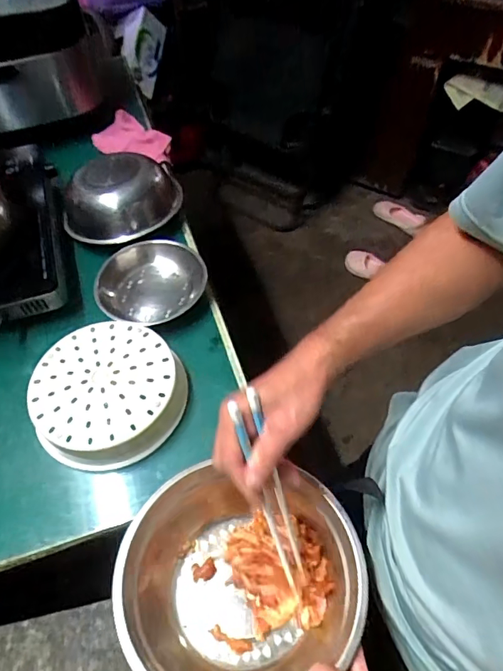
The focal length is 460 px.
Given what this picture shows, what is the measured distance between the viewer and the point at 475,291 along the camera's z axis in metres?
0.426

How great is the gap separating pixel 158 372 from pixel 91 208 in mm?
351

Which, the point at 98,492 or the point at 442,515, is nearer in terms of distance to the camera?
the point at 442,515

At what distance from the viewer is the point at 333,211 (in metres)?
2.223

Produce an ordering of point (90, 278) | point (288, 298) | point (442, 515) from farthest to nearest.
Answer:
point (288, 298)
point (90, 278)
point (442, 515)

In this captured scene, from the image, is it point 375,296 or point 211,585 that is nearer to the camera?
point 375,296

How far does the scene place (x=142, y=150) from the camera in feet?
3.353

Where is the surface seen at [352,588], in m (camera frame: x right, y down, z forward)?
(0.096, 0.240, 0.440)

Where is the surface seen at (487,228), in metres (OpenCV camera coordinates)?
(0.192, -0.087, 0.377)

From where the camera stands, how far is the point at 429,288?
0.419 meters

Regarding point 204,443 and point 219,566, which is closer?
point 219,566

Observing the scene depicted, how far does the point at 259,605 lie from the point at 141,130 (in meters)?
0.954

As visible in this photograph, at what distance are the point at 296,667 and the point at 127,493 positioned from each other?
265 millimetres

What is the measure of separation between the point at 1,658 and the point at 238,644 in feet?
0.856

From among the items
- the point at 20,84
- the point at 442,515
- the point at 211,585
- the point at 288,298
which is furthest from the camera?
the point at 288,298

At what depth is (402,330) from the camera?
0.428 m

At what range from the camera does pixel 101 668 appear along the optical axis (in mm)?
491

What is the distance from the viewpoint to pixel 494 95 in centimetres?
191.3

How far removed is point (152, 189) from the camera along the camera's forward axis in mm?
823

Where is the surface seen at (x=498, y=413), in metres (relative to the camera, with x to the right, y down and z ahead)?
(0.151, 0.048, 0.283)

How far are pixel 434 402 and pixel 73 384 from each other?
0.438 metres

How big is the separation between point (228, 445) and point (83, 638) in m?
0.310

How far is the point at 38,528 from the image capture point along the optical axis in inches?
21.75
